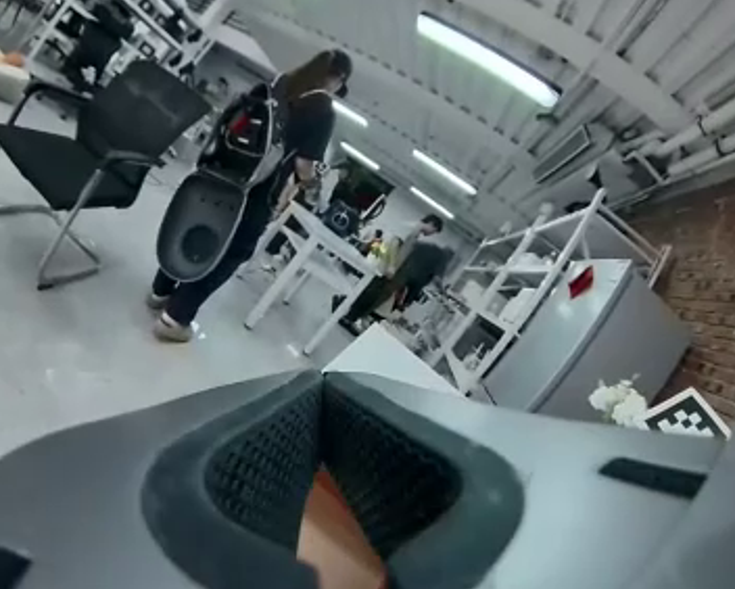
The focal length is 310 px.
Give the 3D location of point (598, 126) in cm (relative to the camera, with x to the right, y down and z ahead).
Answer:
(193.9, -123.7, 209.6)

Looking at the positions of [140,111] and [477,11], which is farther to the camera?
[477,11]

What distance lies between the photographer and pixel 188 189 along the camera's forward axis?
3.607 ft

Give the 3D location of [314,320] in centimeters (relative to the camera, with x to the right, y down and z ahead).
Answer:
(-48.2, 24.8, 292.5)

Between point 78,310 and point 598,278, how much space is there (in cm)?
220.1

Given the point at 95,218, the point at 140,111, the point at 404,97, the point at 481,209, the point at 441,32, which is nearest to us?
the point at 140,111

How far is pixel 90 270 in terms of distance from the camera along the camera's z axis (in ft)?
3.59

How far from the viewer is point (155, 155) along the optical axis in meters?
0.99

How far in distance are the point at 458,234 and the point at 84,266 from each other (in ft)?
15.79

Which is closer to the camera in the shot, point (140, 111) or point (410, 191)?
point (140, 111)

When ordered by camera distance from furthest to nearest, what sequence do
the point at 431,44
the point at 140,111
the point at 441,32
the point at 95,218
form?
the point at 431,44 → the point at 441,32 → the point at 95,218 → the point at 140,111

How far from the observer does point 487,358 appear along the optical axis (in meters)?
1.80

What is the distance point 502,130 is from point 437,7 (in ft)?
5.73

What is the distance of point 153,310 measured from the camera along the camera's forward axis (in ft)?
4.37

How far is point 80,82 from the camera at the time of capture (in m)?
1.87

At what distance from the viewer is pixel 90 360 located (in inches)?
33.85

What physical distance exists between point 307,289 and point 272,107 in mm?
2684

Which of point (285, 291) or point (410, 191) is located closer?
point (285, 291)

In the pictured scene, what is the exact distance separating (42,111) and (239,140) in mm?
2561

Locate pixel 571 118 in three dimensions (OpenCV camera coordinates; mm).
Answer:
(1925, -1484, 2395)

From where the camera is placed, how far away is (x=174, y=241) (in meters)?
1.10

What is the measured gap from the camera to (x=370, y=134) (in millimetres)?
4675

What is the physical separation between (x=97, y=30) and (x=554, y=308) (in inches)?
177.43
